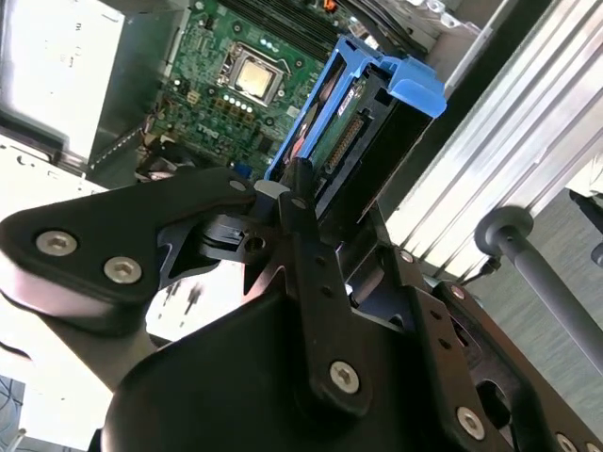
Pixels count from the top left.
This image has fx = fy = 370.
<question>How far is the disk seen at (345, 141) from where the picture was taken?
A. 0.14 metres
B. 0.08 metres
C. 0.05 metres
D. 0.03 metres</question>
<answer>A</answer>
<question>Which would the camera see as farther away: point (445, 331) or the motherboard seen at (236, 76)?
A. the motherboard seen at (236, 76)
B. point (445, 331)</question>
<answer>A</answer>
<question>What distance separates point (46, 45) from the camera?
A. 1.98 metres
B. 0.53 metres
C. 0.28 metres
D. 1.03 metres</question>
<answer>C</answer>
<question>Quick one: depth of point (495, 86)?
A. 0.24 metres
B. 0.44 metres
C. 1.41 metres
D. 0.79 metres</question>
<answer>B</answer>
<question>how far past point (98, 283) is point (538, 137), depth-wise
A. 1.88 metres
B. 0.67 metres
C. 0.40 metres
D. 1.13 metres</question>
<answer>C</answer>
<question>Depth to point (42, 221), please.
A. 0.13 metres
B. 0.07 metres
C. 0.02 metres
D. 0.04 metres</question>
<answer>B</answer>
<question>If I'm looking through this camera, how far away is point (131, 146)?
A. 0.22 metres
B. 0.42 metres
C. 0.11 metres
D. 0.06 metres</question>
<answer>B</answer>
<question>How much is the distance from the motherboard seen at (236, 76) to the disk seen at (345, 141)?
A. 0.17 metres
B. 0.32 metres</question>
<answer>B</answer>
